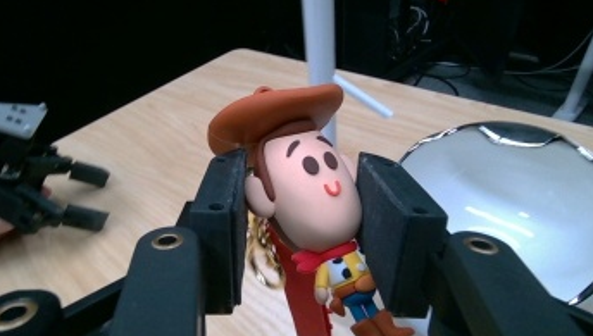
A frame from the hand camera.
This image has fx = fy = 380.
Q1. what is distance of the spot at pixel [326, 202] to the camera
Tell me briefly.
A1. 9.6cm from the camera.

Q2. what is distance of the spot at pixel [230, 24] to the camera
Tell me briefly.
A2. 126.3cm from the camera.

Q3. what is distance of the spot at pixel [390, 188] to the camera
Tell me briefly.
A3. 8.4cm from the camera.

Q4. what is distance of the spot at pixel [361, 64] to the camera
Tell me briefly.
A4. 165.1cm from the camera.

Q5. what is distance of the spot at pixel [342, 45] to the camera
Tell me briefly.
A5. 162.7cm from the camera.

